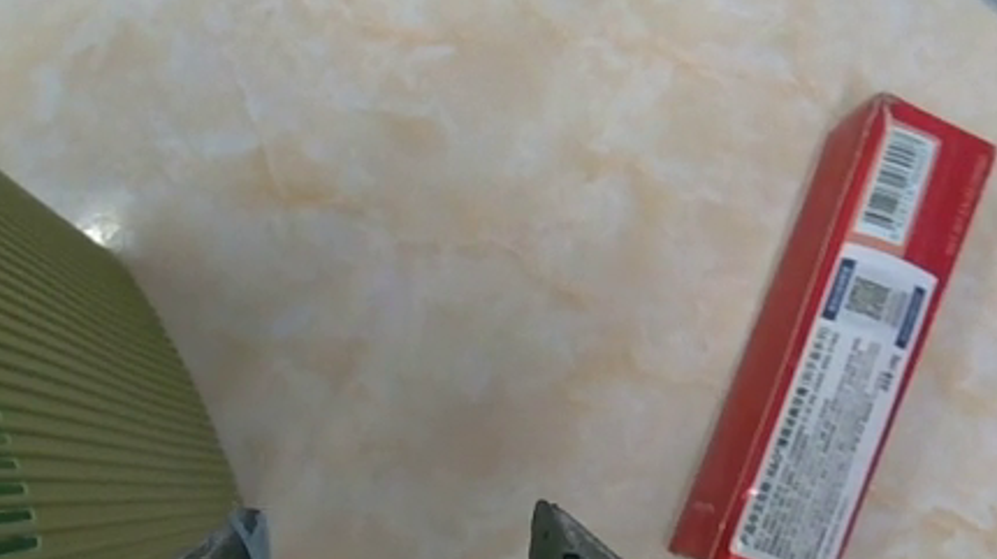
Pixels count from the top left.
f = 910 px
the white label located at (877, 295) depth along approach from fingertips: 15.6 centimeters.
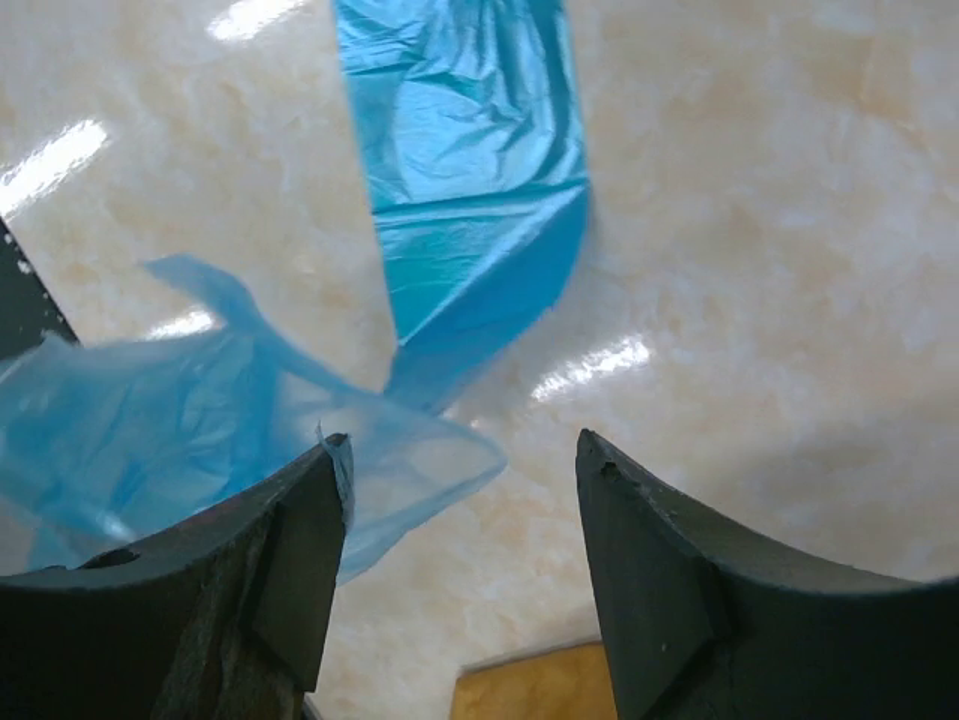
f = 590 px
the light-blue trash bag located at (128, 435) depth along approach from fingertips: 13.3 centimeters.
